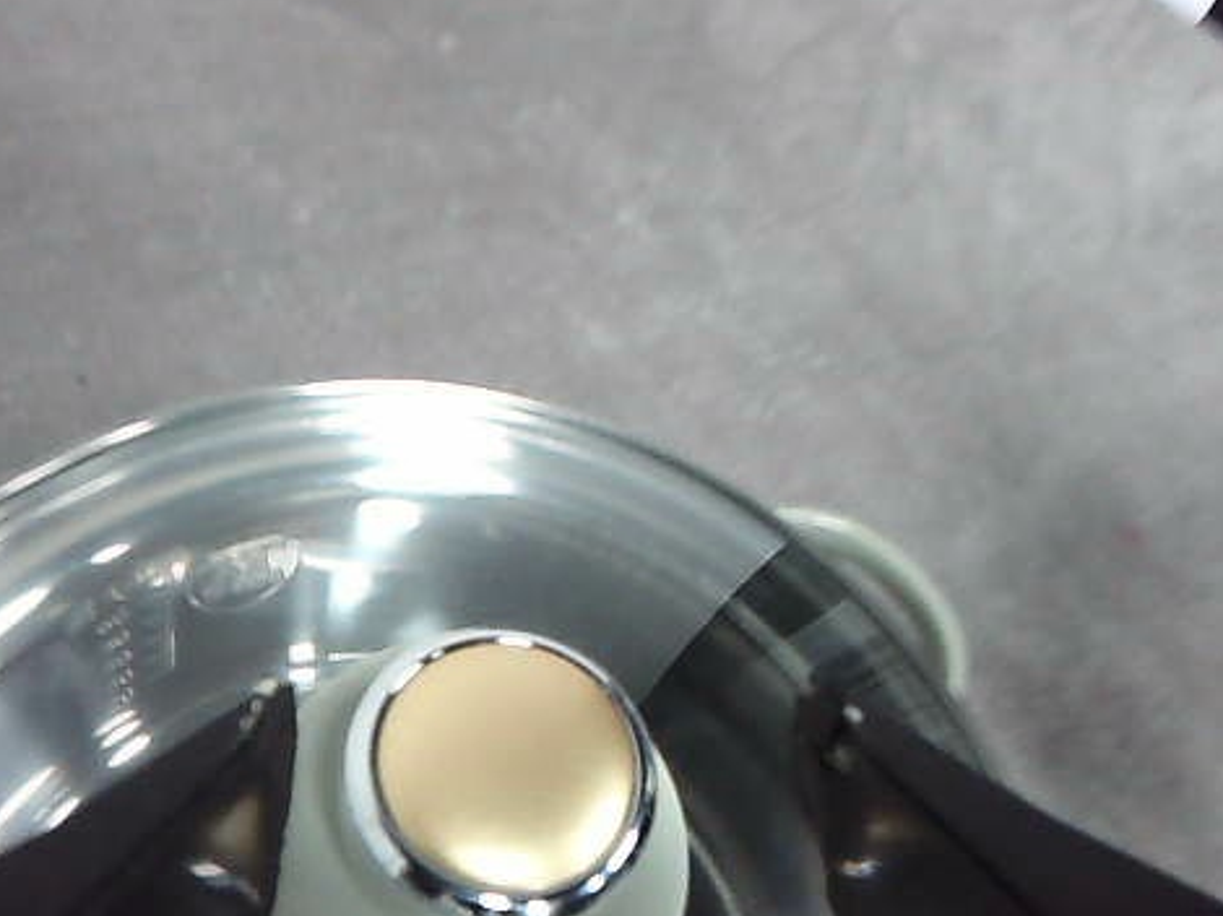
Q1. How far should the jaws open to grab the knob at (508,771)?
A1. about 4.0cm

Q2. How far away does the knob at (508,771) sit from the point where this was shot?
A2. about 16.7cm

